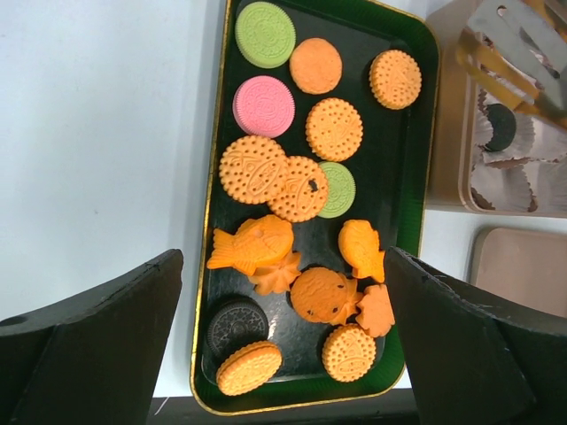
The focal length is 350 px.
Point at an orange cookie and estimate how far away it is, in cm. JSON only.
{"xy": [333, 130], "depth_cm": 26.5}
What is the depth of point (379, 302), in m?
0.288
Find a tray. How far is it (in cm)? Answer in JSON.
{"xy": [388, 167], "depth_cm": 30.1}
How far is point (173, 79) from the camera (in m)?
0.235
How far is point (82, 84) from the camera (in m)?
0.216
